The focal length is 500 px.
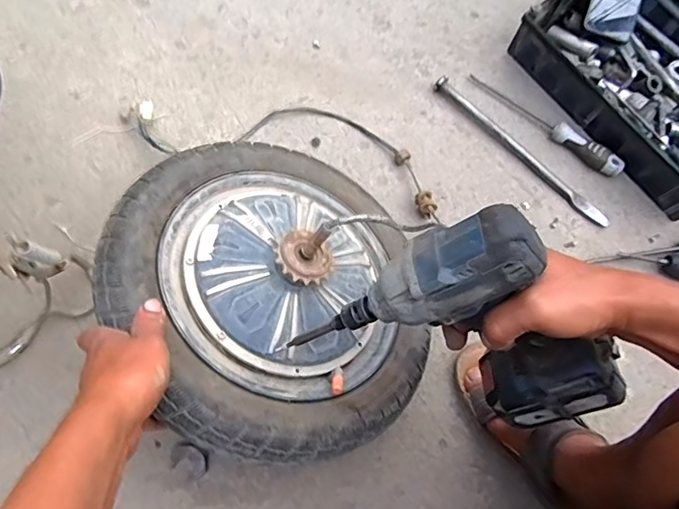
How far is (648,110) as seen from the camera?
29.26 inches

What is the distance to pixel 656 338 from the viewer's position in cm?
35.5

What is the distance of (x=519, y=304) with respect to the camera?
349mm

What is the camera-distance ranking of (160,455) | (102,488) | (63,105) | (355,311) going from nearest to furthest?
1. (102,488)
2. (355,311)
3. (160,455)
4. (63,105)

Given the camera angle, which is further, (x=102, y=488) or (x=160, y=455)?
(x=160, y=455)

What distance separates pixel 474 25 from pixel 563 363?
60.0 cm

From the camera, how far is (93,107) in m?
0.71

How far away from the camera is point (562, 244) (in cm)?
72.1

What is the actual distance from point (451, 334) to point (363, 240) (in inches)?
9.23

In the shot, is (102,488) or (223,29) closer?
(102,488)

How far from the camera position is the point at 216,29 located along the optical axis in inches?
30.00

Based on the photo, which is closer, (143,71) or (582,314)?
(582,314)

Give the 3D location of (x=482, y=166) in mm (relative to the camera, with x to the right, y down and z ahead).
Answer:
(213, -132, 745)

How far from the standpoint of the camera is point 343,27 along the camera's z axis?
2.574 ft

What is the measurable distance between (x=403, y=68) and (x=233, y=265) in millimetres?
460

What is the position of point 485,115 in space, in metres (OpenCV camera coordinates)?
(0.219, -0.210, 0.756)

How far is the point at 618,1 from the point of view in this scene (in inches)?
30.30

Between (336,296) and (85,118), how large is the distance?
45.7 cm

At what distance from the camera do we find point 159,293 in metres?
0.46

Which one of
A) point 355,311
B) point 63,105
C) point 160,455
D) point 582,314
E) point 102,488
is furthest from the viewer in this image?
point 63,105

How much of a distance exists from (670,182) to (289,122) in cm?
54.1

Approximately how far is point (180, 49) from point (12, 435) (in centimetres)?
56.4

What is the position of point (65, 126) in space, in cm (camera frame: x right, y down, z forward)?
(-38.3, -17.9, 69.8)
